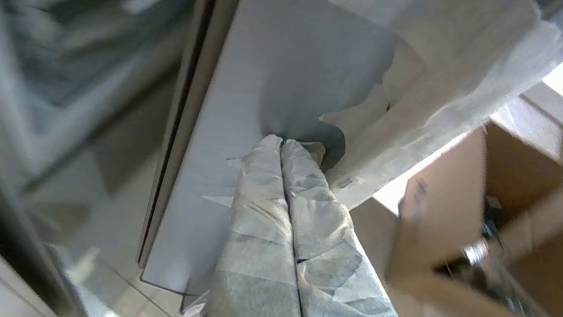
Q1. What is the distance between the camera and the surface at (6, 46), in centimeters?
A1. around 23.3 centimeters

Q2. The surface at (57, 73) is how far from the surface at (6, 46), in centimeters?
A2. around 4.2 centimeters

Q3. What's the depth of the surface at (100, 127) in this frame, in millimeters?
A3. around 352 millimeters

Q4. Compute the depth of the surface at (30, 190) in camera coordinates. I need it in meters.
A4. around 0.376 meters

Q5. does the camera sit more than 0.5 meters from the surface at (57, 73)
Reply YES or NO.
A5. NO

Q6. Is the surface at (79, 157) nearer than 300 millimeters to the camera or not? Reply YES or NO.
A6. NO

